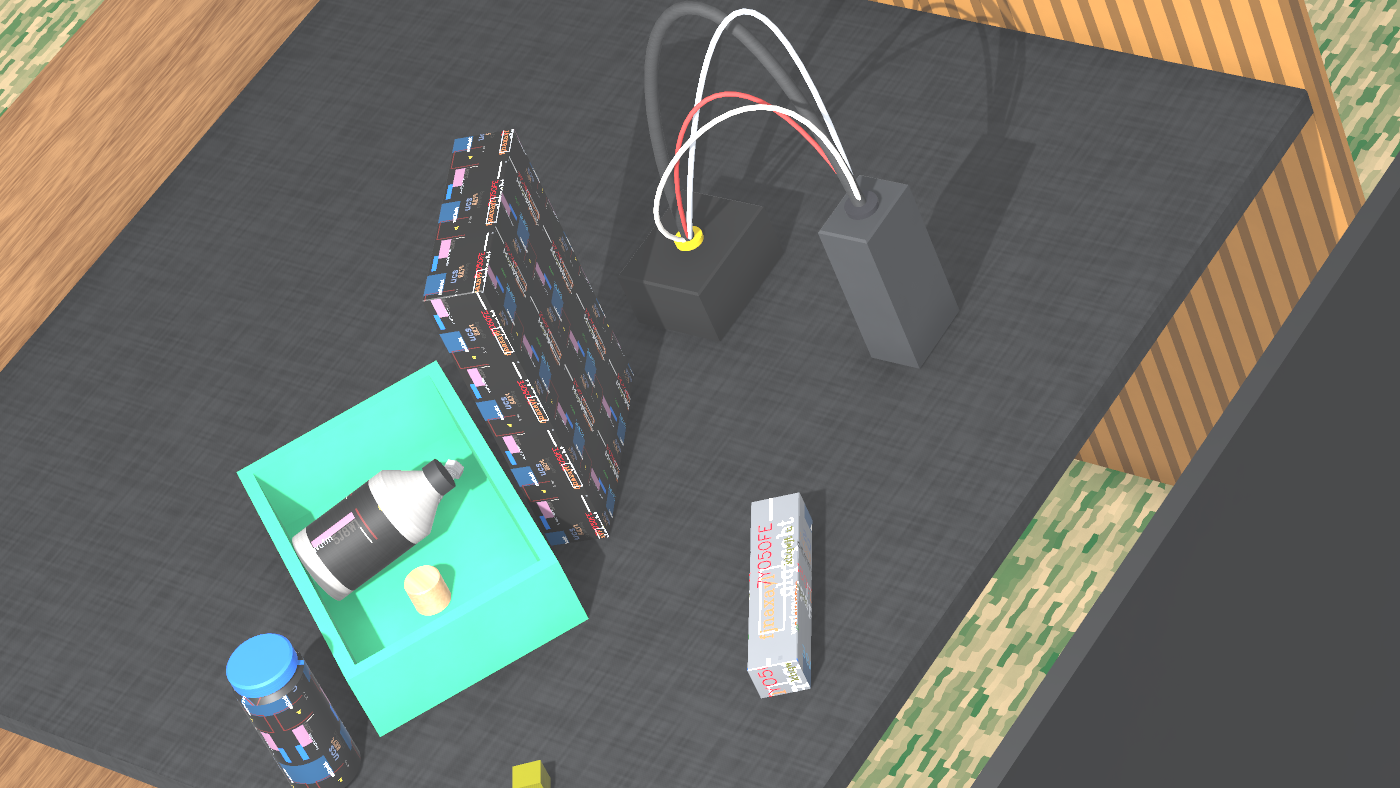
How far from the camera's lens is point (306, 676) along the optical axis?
3.521 metres

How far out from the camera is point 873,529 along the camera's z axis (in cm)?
360.2

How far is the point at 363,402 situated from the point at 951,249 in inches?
20.97

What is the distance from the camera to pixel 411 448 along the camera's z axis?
151.15 inches

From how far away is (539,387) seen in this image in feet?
11.758

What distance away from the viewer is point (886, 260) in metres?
3.636

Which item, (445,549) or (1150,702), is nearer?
(1150,702)

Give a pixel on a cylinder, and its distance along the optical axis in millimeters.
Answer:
(427, 590), 3677 millimeters

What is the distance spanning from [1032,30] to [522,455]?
67.9 cm

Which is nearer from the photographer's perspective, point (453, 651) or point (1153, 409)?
point (453, 651)

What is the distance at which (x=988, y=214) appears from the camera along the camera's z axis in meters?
3.819

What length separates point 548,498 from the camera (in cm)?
366.7

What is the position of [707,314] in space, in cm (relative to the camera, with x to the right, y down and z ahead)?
(0.7, -7.0, 379.2)

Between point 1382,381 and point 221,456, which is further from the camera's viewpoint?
point 221,456

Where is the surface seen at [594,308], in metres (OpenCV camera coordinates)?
(-0.091, -0.074, 3.749)

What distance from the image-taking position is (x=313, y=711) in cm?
353.2

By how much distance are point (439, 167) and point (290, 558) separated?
55.6 centimetres

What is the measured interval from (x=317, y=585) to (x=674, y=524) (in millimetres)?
327
